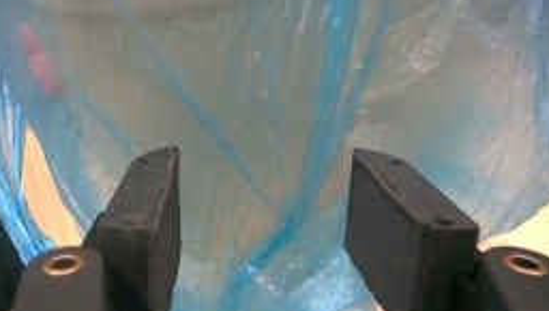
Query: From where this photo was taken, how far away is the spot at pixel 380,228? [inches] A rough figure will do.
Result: 4
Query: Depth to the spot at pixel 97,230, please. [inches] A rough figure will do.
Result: 3
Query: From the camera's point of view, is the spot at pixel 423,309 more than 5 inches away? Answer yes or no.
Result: no
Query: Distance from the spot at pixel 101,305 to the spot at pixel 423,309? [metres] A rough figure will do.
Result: 0.05
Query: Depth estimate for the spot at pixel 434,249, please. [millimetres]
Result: 75
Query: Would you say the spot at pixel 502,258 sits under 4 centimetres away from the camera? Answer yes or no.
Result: no
